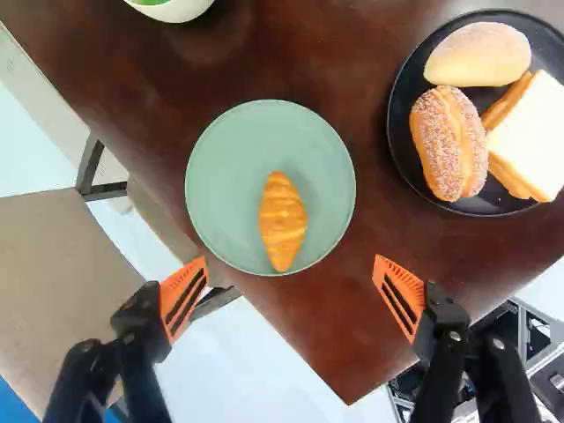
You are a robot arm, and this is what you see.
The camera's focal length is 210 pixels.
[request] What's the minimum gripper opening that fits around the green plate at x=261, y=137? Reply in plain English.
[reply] About 25.9 cm across.
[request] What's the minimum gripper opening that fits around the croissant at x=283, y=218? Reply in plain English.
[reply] About 6.7 cm across.
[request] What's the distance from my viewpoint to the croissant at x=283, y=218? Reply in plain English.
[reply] The depth is 28.4 cm.
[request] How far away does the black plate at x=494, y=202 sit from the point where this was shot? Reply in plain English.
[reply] Estimated at 28.3 cm.
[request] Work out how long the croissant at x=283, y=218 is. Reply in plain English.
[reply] My estimate is 14.2 cm.
